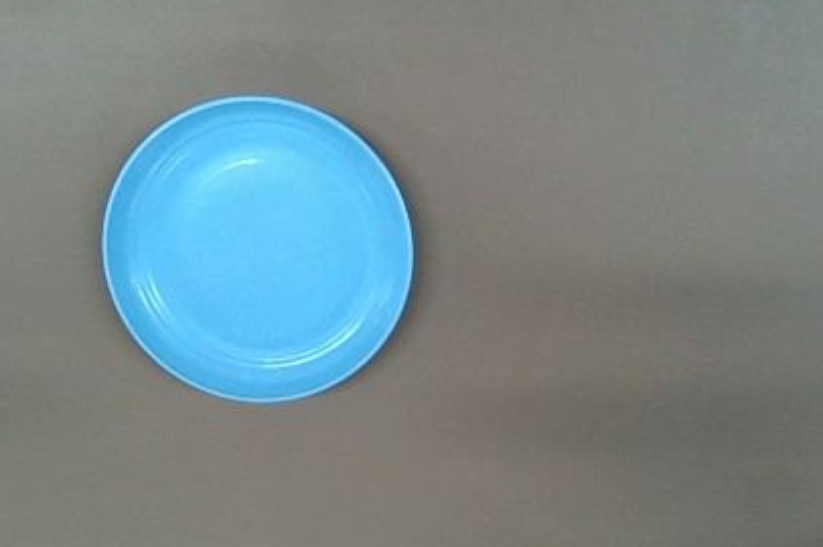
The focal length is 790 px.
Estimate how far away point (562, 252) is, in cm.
52.2
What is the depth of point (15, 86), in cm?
50.1
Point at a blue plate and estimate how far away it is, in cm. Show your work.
Position in the image: (260, 248)
Edges: (102, 250), (414, 250)
Apparent size = 414 - 102 = 312 px
True size ~ 20.1 cm
Distance from the camera = focal length * true size / apparent size = 790 * 20.1 / 312 = 50.9 cm
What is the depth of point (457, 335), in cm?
53.7
